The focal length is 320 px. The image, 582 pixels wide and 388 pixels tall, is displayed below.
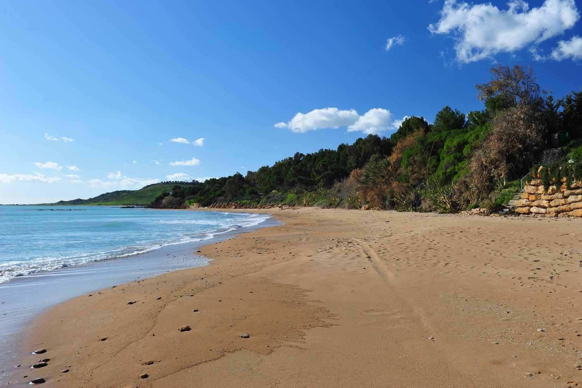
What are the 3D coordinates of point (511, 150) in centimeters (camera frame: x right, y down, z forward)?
(1299, -254, 1903)

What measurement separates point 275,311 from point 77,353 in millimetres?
2350

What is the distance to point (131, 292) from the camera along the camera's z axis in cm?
598

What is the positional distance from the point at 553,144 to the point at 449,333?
21867 mm

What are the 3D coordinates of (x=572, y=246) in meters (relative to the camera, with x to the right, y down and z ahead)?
(7.01, 1.30, 8.05)

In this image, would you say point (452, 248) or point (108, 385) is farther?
point (452, 248)

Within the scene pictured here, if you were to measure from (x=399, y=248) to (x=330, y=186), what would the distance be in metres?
40.7

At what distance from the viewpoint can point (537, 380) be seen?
2598mm

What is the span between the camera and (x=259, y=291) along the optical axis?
569 cm

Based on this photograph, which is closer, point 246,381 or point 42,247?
point 246,381

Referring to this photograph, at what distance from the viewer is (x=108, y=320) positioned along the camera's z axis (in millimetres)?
4516

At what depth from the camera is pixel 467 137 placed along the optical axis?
24938mm

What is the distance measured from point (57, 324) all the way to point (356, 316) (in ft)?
13.5

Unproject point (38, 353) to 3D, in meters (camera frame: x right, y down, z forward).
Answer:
(-2.77, 1.75, 3.55)

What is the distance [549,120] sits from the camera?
20.2 metres

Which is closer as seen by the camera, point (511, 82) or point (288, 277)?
point (288, 277)

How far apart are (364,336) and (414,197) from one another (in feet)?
76.5

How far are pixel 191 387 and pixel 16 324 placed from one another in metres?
3.54

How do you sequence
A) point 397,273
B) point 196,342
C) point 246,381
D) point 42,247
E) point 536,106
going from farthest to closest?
point 536,106, point 42,247, point 397,273, point 196,342, point 246,381

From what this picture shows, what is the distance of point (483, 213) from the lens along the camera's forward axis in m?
17.4

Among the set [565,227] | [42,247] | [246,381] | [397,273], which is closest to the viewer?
[246,381]

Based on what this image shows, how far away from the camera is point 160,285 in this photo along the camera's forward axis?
6.39m

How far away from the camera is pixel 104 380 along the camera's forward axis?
2889 millimetres
